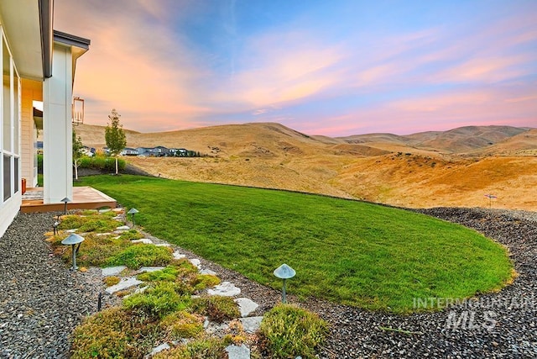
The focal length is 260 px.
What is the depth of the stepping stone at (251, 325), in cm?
270.5
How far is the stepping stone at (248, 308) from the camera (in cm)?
312.3
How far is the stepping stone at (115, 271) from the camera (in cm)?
385.9
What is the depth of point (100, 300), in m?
2.66
